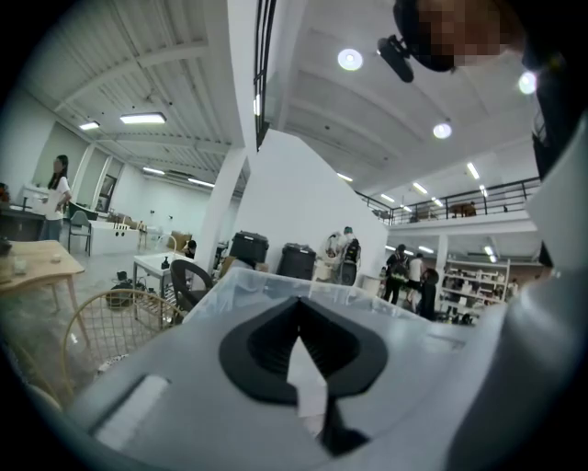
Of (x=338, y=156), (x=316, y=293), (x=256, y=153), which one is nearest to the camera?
(x=316, y=293)

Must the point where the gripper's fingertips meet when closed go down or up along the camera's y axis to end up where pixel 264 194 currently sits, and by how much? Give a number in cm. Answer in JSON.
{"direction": "up", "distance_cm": 75.6}

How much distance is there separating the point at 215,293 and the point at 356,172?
862.0 cm

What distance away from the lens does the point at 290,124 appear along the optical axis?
5.38 meters

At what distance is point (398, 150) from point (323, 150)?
3.57 meters

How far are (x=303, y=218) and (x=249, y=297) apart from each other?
2573 millimetres

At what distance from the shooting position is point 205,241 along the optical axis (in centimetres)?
172.2

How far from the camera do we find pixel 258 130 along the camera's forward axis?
278.2 centimetres

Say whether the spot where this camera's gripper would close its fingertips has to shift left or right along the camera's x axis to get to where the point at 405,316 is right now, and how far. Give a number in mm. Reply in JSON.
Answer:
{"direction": "right", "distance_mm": 371}

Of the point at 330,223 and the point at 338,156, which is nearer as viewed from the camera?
the point at 330,223

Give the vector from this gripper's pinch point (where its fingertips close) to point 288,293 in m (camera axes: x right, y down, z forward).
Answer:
(-0.041, 0.228, 0.445)

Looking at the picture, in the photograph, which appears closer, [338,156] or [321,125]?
[321,125]

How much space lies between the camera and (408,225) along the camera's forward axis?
443.0cm

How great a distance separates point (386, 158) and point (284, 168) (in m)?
5.72

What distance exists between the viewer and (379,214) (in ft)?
18.61

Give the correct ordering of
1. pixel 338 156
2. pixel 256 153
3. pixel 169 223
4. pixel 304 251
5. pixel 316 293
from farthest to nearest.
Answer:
pixel 338 156
pixel 169 223
pixel 256 153
pixel 304 251
pixel 316 293

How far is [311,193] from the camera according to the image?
3090 millimetres

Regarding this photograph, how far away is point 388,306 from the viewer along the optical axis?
438mm

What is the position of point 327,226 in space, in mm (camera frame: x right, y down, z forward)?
(737, -27, 3148)

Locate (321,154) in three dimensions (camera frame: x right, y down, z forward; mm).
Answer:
(1354, -3940, 6809)

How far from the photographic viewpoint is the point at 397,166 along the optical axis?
570.9 cm

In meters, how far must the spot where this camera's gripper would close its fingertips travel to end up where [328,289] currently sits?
0.57

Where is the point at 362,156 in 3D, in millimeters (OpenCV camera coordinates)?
(3342, -3561, 6096)

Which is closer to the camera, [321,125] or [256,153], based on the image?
[256,153]

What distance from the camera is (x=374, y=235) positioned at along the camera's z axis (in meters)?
3.52

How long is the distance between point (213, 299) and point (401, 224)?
6.35 metres

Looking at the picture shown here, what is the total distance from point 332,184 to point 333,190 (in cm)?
16.7
